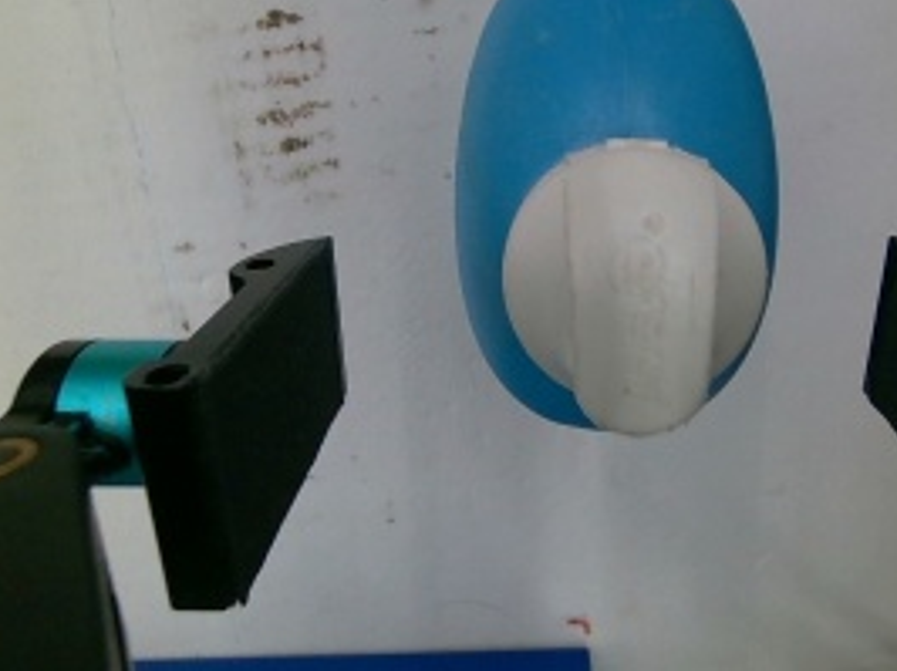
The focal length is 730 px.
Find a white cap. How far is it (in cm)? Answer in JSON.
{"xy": [635, 257], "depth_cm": 8.2}
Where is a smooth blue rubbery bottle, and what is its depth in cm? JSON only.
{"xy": [615, 203], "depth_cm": 8.4}
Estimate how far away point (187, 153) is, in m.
0.278
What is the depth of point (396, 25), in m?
0.266
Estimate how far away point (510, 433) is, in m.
0.298
